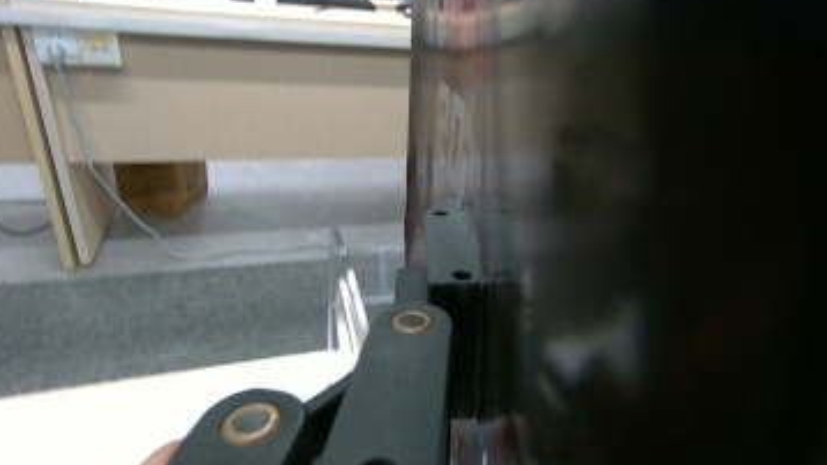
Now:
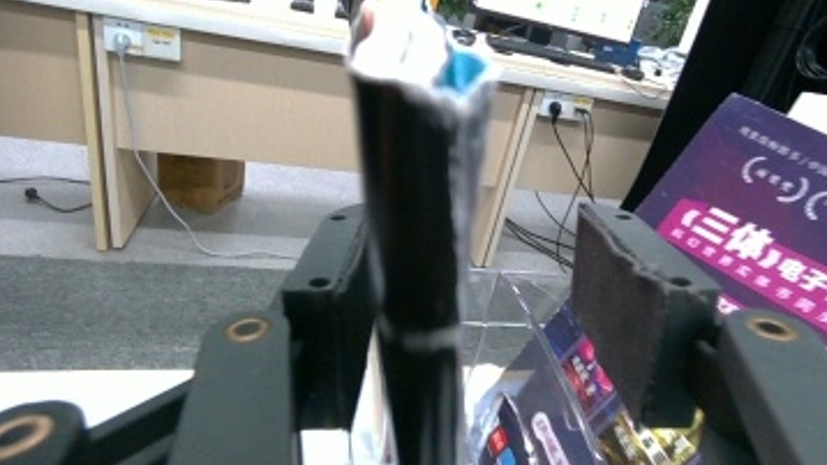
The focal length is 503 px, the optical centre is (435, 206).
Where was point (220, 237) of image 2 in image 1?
[191, 240]
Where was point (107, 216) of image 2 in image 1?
[69, 233]
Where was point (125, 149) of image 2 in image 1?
[78, 162]
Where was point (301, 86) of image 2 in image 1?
[252, 78]
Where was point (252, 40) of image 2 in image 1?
[195, 36]
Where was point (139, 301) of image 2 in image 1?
[117, 315]
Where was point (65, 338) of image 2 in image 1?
[46, 361]
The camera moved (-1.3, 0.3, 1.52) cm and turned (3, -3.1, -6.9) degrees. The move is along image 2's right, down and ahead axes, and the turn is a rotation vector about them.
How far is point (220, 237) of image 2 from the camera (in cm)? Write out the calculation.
In image 1: (191, 240)
Lens distortion: small
Without the rotation = (191, 240) rotated by (-3, 3.1, 6.9) degrees = (219, 238)
Disparity in x = 219 - 220 = -1 px, too small to triangulate
Estimated depth: about 164.2 cm
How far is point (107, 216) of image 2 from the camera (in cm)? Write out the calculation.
In image 1: (69, 233)
Lens distortion: small
Without the rotation = (69, 233) rotated by (-3, 3.1, 6.9) degrees = (106, 217)
Disparity in x = 106 - 107 = -1 px, too small to triangulate
Estimated depth: about 141.6 cm
